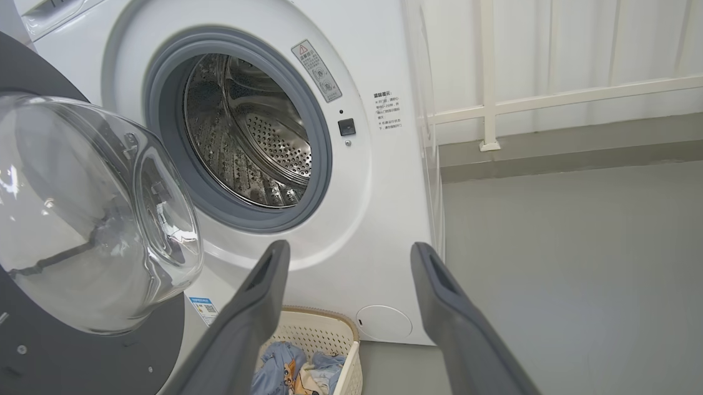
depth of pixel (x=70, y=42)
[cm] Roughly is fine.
43 centimetres.

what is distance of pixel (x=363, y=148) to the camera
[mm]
422 millimetres.

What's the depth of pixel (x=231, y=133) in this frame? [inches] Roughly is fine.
32 inches.

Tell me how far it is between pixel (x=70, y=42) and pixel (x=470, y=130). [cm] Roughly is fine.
115 centimetres.

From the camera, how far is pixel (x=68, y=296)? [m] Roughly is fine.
0.22 metres.

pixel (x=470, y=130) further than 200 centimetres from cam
No.

